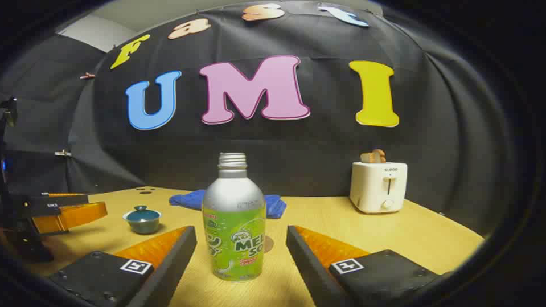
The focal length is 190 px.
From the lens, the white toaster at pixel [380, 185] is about 16 in away.
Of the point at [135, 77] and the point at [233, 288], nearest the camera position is the point at [233, 288].
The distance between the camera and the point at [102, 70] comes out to 19 in.
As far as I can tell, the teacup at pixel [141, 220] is 10 in from the camera.
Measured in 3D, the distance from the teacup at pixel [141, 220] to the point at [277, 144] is 18 in.
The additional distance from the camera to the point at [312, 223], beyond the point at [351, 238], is 4 in.
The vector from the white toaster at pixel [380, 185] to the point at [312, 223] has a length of 8 in.
